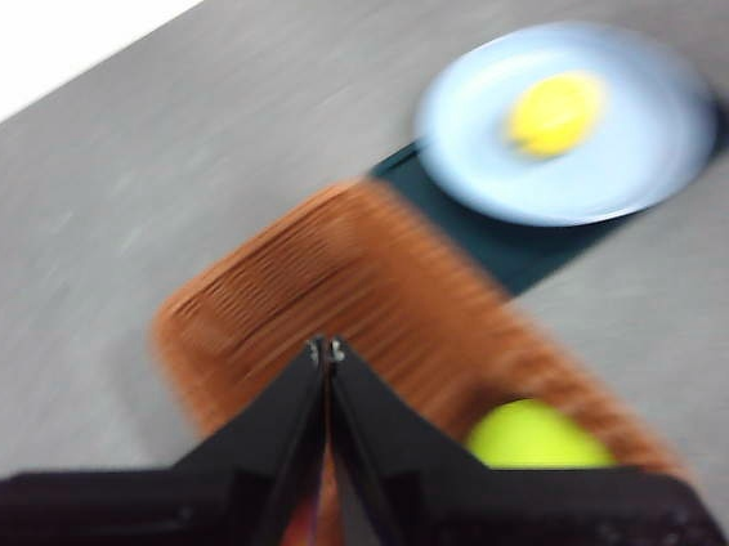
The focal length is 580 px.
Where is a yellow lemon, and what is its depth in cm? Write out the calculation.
Pixel: (555, 113)
Endpoints: (530, 86), (582, 138)
Size in pixels = sqrt((582 - 530)**2 + (138 - 86)**2) = 74 px
Actual size ~ 5.5 cm
Depth = focal length * actual size / size in pixels = 580 * 5.5 / 74 = 43.1 cm
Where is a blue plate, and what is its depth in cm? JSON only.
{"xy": [647, 147], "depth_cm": 45.2}
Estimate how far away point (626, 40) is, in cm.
52.3
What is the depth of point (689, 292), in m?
0.395
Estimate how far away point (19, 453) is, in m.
0.450
